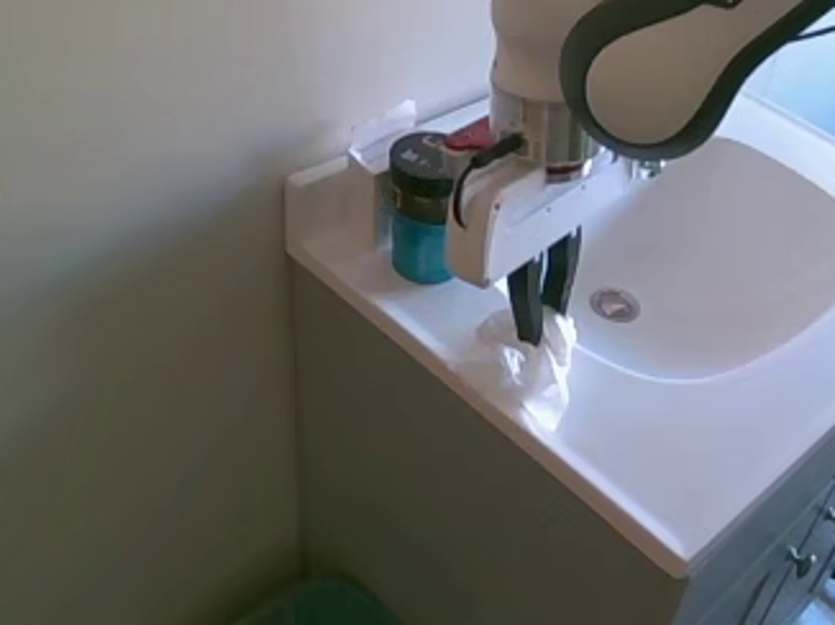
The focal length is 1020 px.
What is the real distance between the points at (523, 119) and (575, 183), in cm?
8.9
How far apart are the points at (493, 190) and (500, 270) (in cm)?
6.4
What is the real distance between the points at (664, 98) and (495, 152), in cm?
16.3
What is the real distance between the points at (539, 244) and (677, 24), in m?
0.240
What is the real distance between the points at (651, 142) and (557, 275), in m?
0.254
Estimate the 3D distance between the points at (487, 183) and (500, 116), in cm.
5.1
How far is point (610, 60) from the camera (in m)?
0.561
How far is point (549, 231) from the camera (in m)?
0.755
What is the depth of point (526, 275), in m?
0.772
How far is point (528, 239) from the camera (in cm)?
73.6
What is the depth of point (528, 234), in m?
0.733
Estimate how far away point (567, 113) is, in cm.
68.4
